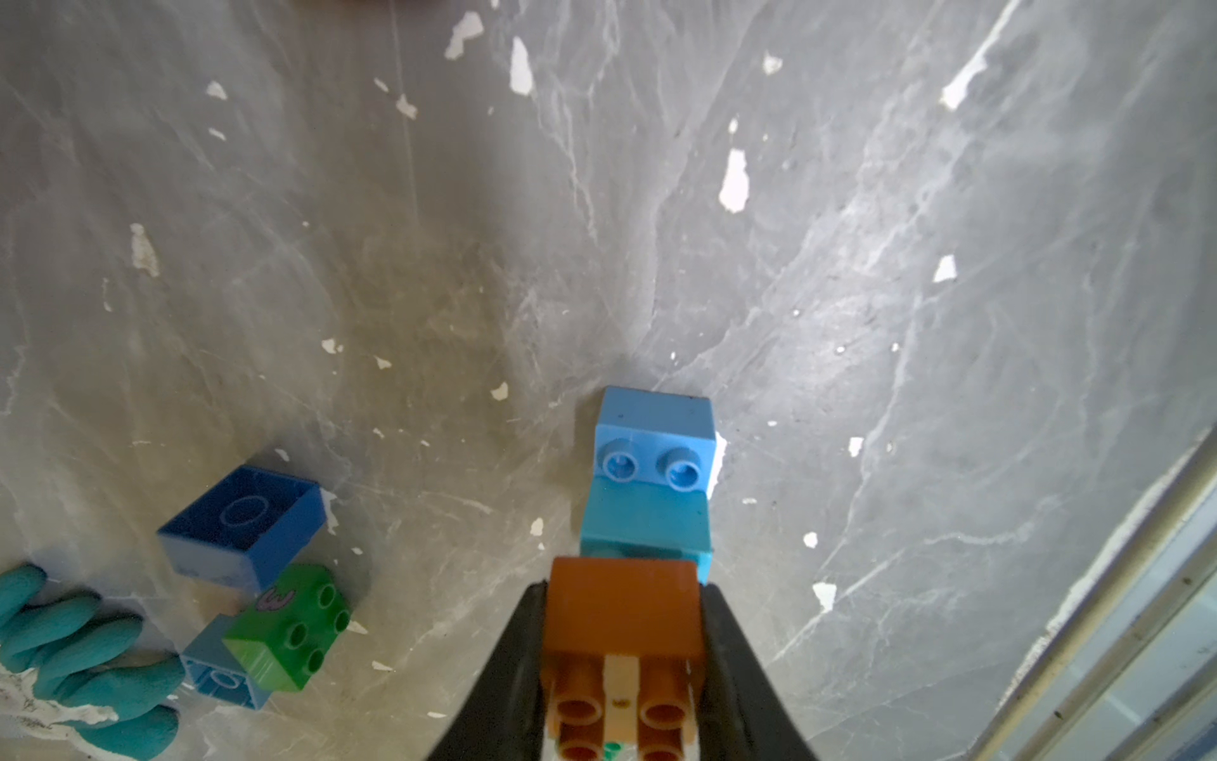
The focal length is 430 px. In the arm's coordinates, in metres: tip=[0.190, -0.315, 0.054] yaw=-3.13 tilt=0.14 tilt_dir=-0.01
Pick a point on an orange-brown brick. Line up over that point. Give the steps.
Orange-brown brick: pixel (622, 619)
Where the gripper would land: (611, 609)
Error right in the picture: about 0.004 m
Error up in the picture: about 0.013 m, after correcting for the viewing angle (in raw pixels, the point is below the landing spot)
Picture right, in the arm's axes = (cos(yaw), sin(yaw)) = (cos(-3.13), sin(-3.13)) = (-1.000, -0.012)
Picture up, in the arm's axes = (-sin(yaw), cos(yaw)) = (0.012, -1.000)
Move = error right * picture right + error up * picture up = 0.004 * (-1.000, -0.012) + 0.013 * (0.012, -1.000) = (-0.004, -0.013) m
Target = tip + move = (0.190, -0.315) + (-0.004, -0.013) = (0.186, -0.328) m
Distance to move = sqrt((-0.004)^2 + (-0.013)^2) = 0.014 m
Already lined up (within 0.02 m)? 0.014 < 0.02, so yes
